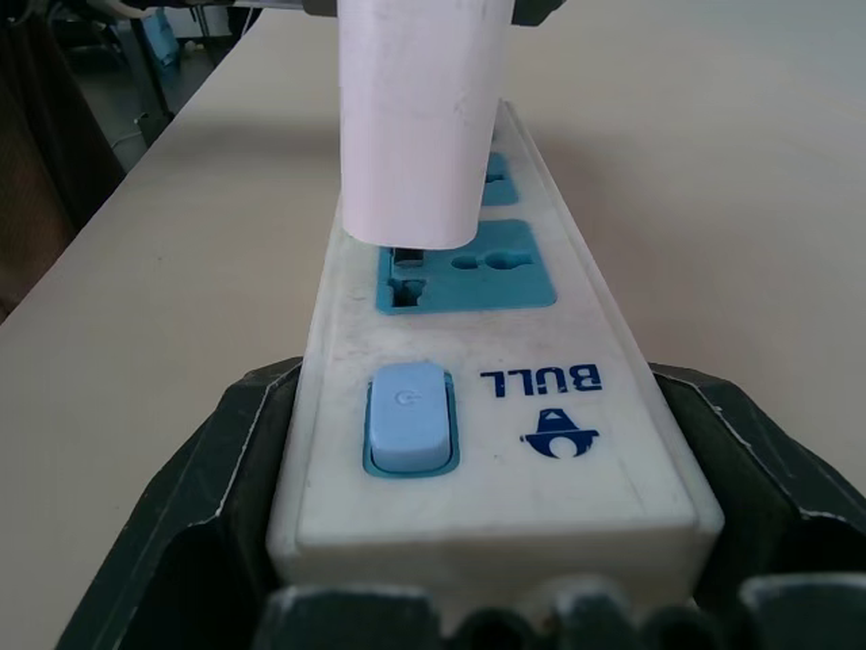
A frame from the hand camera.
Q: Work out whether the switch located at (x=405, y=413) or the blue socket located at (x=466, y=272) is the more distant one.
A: blue socket
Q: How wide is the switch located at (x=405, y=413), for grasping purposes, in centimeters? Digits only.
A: 1.1
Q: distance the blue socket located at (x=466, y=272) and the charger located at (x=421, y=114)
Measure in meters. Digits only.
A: 0.034
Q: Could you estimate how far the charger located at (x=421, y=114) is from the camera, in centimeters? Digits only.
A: 7.4
